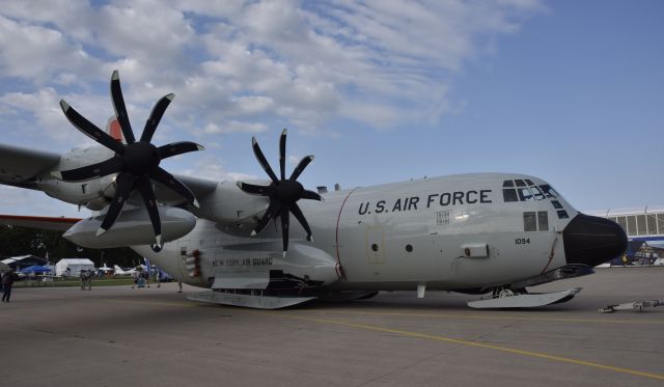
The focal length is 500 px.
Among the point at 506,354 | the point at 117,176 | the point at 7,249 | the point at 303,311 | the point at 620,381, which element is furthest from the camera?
the point at 7,249

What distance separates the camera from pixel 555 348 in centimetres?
753

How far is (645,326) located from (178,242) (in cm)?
1432

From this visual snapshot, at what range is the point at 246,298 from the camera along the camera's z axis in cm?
1506

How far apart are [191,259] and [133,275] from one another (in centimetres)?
4616

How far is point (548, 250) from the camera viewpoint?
1175cm

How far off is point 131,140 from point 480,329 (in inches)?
342

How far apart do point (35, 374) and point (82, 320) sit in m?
6.92

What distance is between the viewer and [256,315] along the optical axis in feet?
43.7

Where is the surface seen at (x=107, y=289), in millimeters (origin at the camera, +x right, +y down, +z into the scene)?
(-13100, 5627, 28984)

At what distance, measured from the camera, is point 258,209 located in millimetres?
14531

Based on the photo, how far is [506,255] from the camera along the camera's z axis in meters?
12.1

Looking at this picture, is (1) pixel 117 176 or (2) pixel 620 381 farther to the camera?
(1) pixel 117 176

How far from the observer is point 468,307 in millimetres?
13695

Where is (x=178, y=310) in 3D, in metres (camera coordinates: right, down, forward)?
(-4.64, 3.55, 15.07)

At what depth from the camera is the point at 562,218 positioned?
468 inches

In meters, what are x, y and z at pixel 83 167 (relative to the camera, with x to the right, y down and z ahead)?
(-5.46, -0.57, 10.91)

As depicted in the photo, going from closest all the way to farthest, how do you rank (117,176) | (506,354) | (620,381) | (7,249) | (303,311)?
1. (620,381)
2. (506,354)
3. (117,176)
4. (303,311)
5. (7,249)

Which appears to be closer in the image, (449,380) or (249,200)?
(449,380)

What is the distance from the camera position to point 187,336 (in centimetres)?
990

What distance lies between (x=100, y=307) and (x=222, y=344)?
10.2 m

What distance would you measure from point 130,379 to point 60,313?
1052 centimetres

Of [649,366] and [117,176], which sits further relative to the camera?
[117,176]
